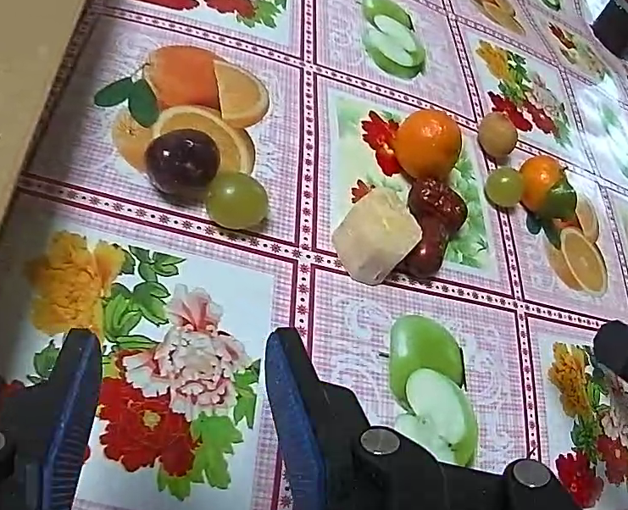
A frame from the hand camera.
the dark grape at 180,161 depth	8 inches.
farther from lens, the kiwi at 497,133 or the green grape at 236,199	The kiwi.
the smaller orange at 543,182/the worktop at 208,246 closer to camera	The worktop.
nearer the camera, the pale chunk at 375,235 or the tangerine at 429,144	The pale chunk.
the surface at 355,232 z-depth	9 inches.
spatial distance the dark grape at 180,161 to the kiwi at 497,133	8 inches.
depth of the surface at 414,300	9 inches.
distance from camera to the surface at 158,17	10 inches.
